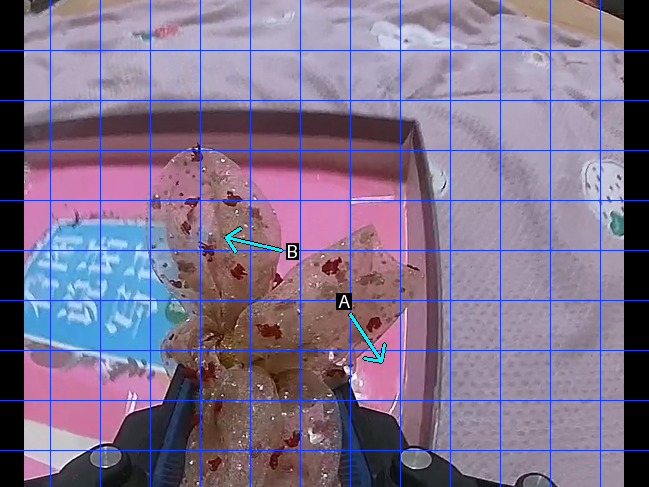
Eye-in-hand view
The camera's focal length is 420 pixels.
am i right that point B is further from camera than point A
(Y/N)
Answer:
N
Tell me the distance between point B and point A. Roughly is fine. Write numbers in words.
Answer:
Ninety-seven millimetres
